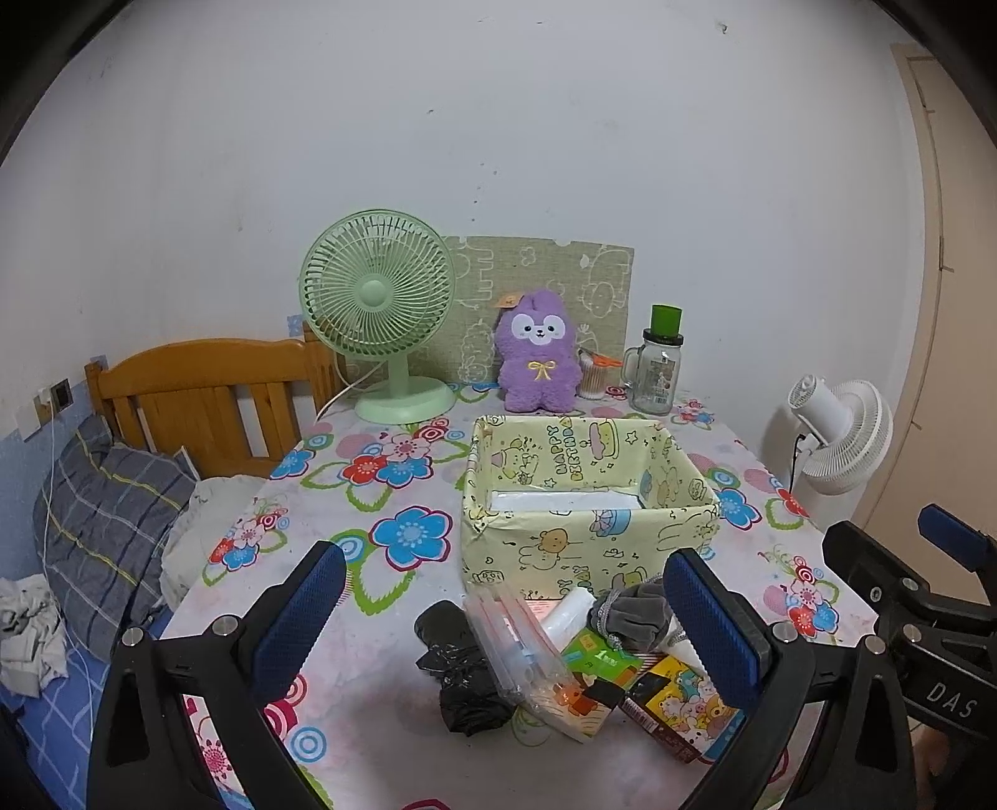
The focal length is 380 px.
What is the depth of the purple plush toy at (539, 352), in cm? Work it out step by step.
Actual size: about 12.3 cm
Opposite edges: (502, 356), (575, 349)
Size in pixels = sqrt((575 - 502)^2 + (356 - 349)^2) = 73 px
Distance from the camera = focal length * actual size / size in pixels = 380 * 12.3 / 73 = 64.0 cm
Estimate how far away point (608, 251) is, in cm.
64.0
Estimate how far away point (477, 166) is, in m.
0.560
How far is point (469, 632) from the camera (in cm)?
23.8
